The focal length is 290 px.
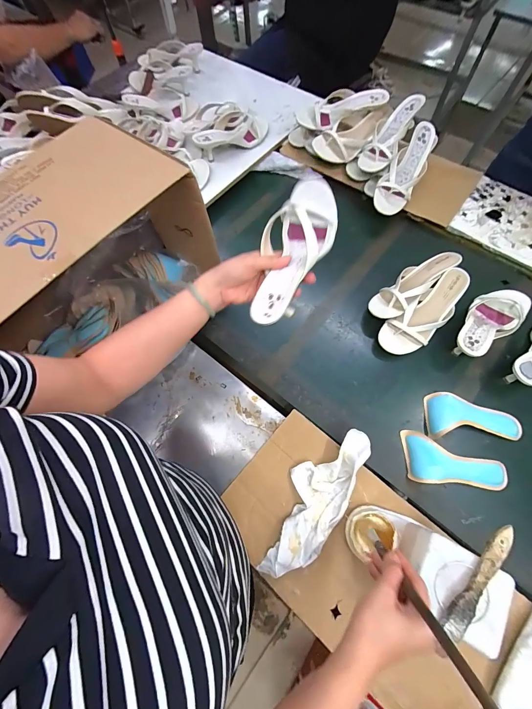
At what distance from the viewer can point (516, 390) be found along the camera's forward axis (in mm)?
614

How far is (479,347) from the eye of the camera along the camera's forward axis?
1.921 ft

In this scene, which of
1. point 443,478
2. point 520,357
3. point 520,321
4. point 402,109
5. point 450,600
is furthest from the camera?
point 402,109

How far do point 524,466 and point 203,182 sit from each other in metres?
1.038

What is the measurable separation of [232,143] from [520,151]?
87.6 cm

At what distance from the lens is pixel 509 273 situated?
72.8cm

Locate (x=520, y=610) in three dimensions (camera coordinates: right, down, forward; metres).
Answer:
(0.380, 0.382, 0.438)

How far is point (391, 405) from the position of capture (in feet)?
1.984

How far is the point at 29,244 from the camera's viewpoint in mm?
379

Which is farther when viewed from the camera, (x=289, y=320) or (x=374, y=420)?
(x=289, y=320)

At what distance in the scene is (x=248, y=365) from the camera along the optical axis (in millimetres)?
639

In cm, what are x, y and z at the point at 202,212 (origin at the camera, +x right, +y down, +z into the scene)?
(-10.7, -23.9, 49.7)

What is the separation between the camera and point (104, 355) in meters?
0.380

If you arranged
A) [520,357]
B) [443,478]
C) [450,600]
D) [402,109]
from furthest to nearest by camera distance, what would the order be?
1. [402,109]
2. [520,357]
3. [443,478]
4. [450,600]

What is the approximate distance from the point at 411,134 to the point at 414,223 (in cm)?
22.9

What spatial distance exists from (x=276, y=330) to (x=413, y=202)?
2.360 feet

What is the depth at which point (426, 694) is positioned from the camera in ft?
1.387

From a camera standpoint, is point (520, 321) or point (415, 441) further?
point (520, 321)

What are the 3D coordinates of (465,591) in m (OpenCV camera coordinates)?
(0.251, 0.299, 0.371)

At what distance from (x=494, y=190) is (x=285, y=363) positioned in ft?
2.608

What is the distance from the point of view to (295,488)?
1.688 feet

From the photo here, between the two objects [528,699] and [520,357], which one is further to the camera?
[520,357]

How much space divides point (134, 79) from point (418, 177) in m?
1.107
